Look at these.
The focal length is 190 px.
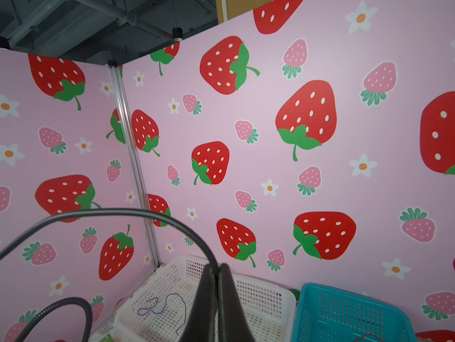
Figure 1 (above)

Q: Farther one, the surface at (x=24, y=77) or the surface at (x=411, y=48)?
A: the surface at (x=24, y=77)
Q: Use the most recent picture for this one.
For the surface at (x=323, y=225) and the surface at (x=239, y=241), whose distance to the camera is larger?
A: the surface at (x=239, y=241)
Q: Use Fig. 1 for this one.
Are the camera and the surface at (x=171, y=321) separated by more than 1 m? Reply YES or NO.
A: NO
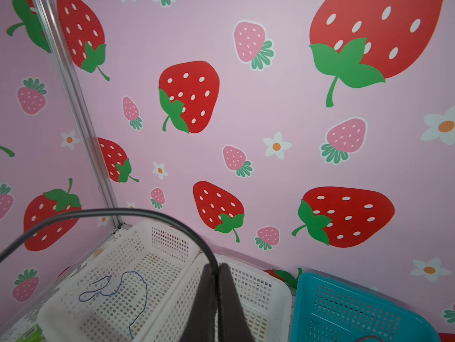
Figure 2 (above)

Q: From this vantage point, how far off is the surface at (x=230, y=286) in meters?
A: around 0.079 m
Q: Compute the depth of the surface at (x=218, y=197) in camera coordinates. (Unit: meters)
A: around 0.589 m
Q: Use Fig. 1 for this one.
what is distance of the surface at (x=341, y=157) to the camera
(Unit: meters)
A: around 0.581 m
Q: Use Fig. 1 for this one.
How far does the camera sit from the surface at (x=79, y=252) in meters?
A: around 0.717 m
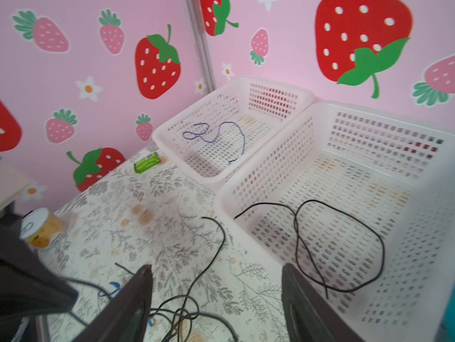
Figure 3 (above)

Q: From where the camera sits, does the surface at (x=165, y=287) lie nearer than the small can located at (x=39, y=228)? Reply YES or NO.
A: YES
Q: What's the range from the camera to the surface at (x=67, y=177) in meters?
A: around 0.562 m
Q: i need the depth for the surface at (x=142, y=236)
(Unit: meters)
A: around 0.416 m
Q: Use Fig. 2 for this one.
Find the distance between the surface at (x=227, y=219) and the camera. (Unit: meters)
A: around 0.614 m
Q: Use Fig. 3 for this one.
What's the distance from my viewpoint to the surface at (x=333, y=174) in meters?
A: around 0.423 m
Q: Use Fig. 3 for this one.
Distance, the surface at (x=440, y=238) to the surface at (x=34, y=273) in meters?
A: around 0.417 m
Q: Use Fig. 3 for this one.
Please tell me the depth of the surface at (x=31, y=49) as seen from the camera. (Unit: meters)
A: around 0.408 m
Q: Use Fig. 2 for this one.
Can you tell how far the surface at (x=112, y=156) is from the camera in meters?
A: around 0.690 m
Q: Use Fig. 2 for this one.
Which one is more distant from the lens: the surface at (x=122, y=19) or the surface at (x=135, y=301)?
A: the surface at (x=135, y=301)
